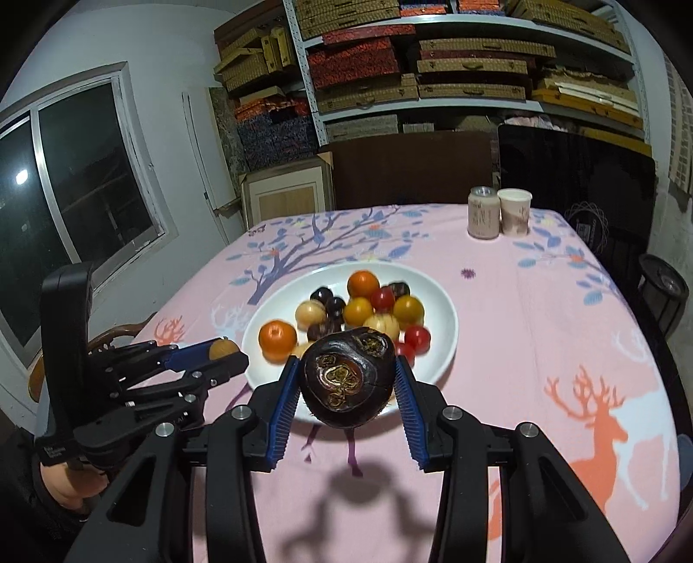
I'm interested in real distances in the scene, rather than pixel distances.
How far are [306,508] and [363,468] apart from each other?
0.064m

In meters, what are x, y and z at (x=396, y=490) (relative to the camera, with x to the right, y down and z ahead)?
(0.040, 0.163, 0.177)

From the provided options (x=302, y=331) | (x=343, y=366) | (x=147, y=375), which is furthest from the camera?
(x=302, y=331)

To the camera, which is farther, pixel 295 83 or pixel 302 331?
pixel 295 83

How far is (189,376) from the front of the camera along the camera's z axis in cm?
14.8

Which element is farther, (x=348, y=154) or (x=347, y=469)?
(x=348, y=154)

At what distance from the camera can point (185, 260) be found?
1325 mm

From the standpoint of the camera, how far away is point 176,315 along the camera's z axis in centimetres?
43.7

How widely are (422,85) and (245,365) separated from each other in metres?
1.368

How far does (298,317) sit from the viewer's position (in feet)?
1.103

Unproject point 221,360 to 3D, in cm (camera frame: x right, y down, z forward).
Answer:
(-9.3, 4.8, 17.6)

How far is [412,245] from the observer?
492 mm

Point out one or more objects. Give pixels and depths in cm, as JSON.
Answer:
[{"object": "dark brown fruit", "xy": [349, 381], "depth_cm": 10.7}, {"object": "plate", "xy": [442, 342], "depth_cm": 26.9}]

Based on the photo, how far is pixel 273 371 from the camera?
0.295 metres

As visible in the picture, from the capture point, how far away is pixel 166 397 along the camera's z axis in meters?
0.124

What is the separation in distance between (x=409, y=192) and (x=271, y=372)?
1.221 m

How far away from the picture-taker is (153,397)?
0.394 feet

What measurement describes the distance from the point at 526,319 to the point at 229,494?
0.353 m
